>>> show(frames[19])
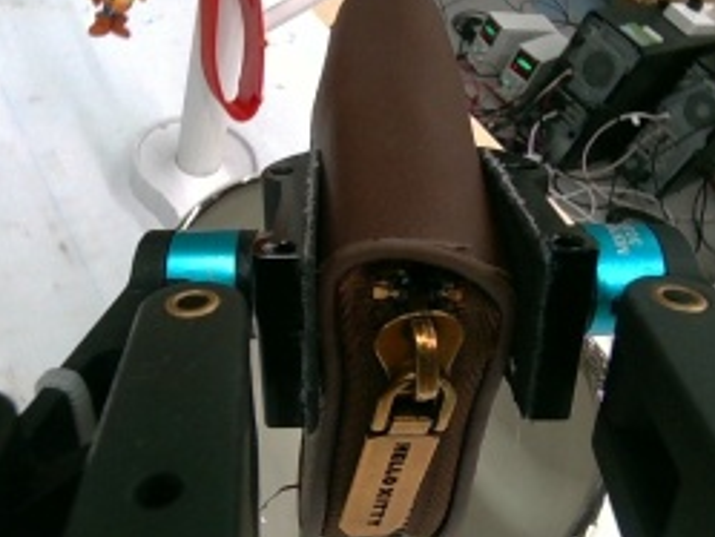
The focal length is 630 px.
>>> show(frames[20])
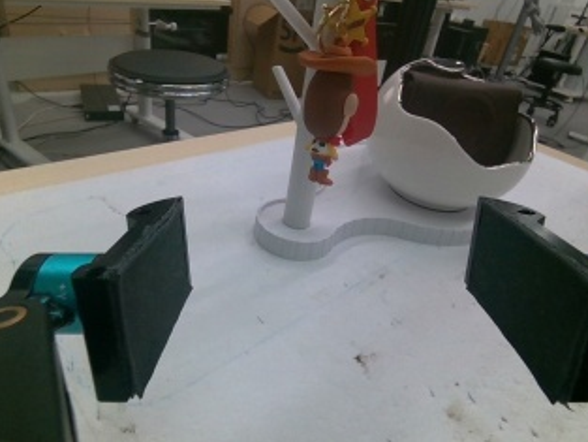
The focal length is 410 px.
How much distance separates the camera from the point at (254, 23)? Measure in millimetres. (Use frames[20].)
Depth: 2627 mm.
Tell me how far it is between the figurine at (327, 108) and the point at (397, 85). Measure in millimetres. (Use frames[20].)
That's roughly 136 mm.
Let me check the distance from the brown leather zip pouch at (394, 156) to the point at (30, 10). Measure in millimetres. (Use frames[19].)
Approximately 330 mm.
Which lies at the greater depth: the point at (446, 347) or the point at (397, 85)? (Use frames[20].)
The point at (397, 85) is deeper.
